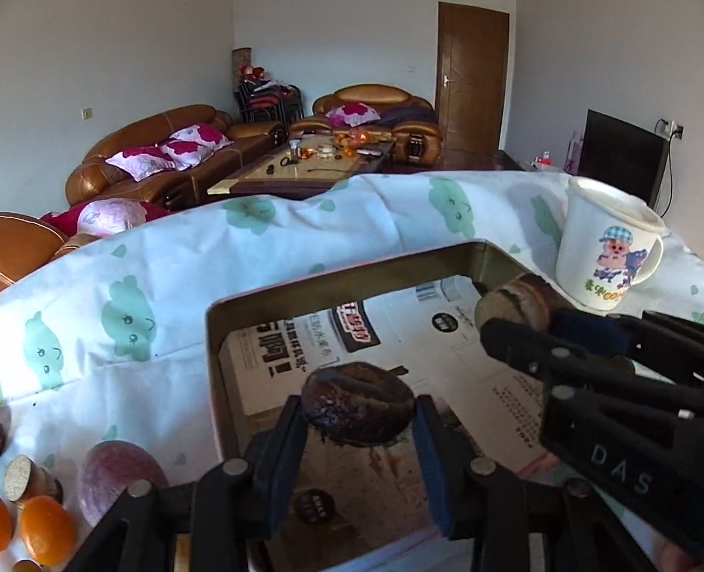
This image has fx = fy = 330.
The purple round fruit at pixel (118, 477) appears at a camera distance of 91 millimeters.
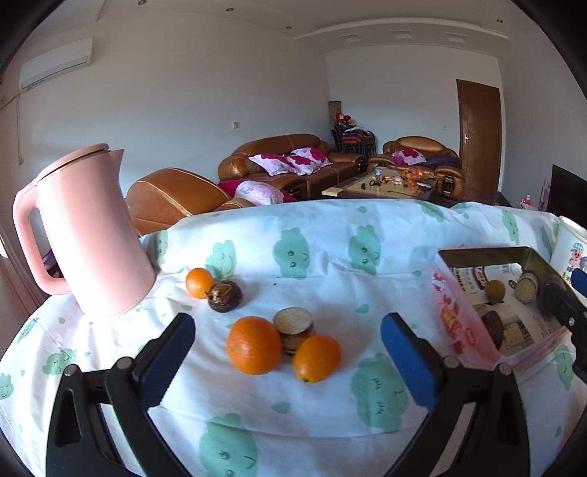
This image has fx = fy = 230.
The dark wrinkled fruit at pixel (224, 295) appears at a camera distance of 226 millimeters.
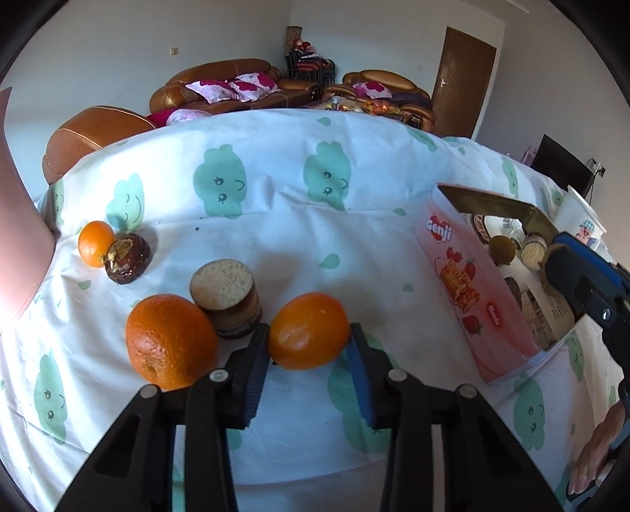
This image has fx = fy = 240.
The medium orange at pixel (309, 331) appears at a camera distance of 97 millimeters.
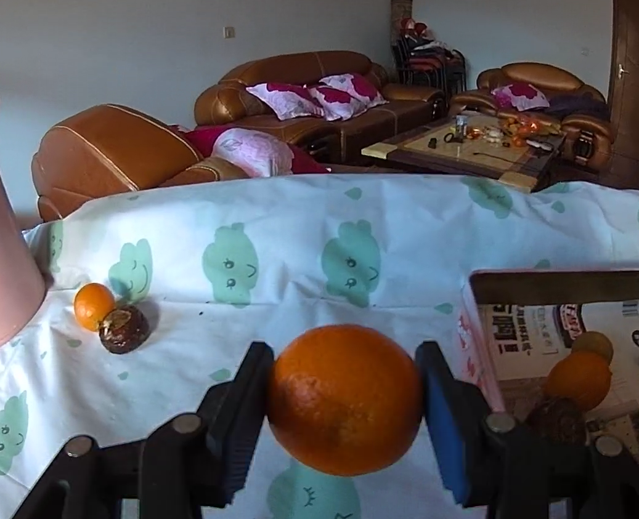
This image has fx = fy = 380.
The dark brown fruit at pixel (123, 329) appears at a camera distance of 233 millimeters.
